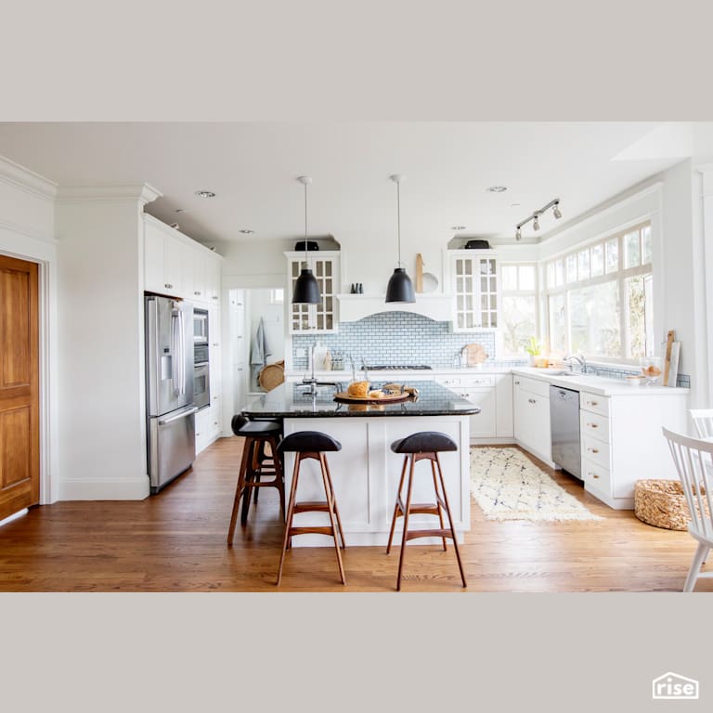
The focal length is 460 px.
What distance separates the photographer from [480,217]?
17.0 ft

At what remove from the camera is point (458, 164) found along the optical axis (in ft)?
11.6

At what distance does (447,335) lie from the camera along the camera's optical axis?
20.4 ft

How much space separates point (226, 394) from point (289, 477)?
12.5ft

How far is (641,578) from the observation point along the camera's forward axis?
7.98 ft

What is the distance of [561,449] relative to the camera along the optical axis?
4.33m

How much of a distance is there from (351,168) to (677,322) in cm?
282

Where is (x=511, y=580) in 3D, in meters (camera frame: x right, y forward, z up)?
(0.82, 2.44, -1.19)

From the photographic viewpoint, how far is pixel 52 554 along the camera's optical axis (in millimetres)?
2846

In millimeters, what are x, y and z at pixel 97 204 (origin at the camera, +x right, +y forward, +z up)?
(-2201, 3893, 1287)

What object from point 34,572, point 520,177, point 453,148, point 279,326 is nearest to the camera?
point 34,572

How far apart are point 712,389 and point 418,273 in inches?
130

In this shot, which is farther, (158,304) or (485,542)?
(158,304)

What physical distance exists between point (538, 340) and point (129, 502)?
526cm

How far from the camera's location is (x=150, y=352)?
4.03 m

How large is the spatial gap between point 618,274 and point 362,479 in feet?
11.3

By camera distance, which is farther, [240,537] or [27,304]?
[27,304]

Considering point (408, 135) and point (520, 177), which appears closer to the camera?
point (408, 135)

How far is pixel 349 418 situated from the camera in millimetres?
2820

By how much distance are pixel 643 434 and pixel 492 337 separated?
289 cm

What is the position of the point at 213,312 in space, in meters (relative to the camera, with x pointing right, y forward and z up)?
(-1.86, 5.99, 0.58)

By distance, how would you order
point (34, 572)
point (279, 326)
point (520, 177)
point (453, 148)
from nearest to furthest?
point (34, 572) < point (453, 148) < point (520, 177) < point (279, 326)

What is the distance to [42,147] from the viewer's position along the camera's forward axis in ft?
10.1
